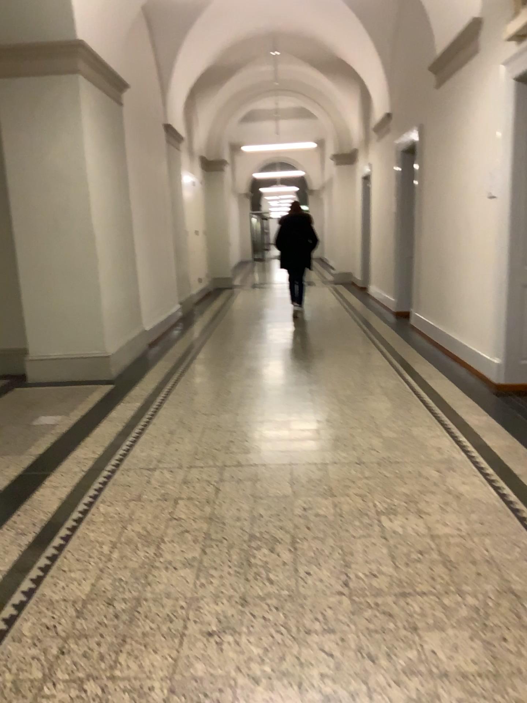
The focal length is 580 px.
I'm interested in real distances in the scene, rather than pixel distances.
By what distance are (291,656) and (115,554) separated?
3.22ft

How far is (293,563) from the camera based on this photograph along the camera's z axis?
2.42 m

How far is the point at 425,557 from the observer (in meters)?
2.42

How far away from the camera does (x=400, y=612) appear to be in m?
2.09

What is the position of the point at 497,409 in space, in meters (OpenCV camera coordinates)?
(1.73, 0.48, 4.27)

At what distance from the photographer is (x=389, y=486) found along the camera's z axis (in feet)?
10.2

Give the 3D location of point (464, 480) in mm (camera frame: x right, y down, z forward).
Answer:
(1089, 739, 3135)

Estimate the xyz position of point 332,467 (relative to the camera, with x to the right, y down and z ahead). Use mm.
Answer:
(406, 715, 3373)

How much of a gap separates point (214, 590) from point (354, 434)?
6.14ft

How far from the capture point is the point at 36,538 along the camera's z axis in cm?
270

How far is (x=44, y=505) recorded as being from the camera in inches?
120

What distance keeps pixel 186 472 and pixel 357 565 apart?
1.29m

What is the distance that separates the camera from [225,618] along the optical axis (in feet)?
6.86

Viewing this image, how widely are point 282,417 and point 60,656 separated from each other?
2.54m

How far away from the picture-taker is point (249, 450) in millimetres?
3670

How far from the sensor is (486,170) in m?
4.99

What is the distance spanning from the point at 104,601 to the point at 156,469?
4.04 ft

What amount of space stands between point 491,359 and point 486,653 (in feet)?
11.1
